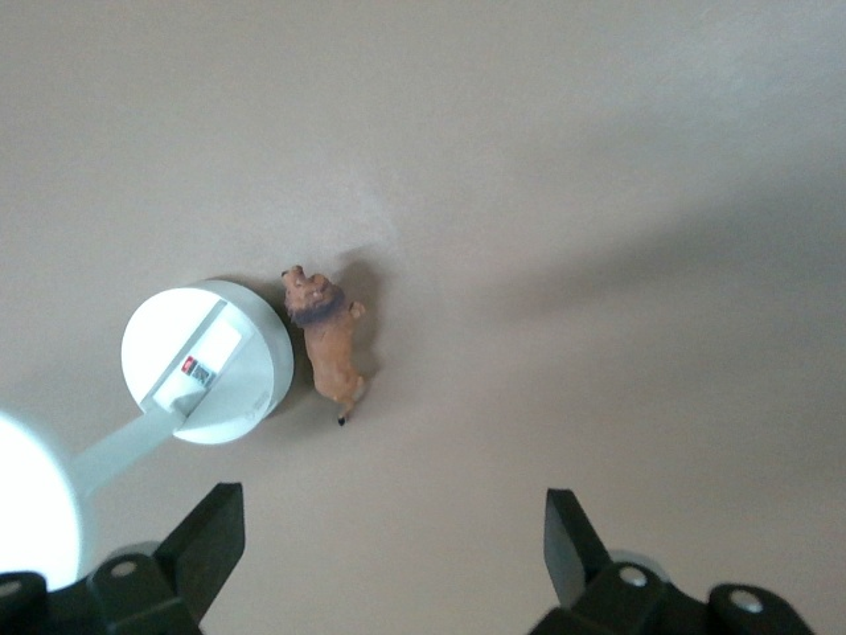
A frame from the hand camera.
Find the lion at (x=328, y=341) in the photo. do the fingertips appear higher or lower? In the photo, the fingertips appear lower than the lion at (x=328, y=341).
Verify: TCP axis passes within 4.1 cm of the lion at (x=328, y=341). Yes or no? No.
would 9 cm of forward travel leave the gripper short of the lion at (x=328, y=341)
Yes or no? Yes.
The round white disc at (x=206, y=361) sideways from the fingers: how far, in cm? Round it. About 15 cm left, I think.
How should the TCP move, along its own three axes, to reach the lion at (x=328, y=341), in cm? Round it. Move the gripper 5 cm left, 4 cm up and 16 cm forward.
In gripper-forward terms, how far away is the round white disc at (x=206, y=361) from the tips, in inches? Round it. Approximately 8 in.
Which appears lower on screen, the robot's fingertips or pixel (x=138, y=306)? The robot's fingertips are lower in the image.
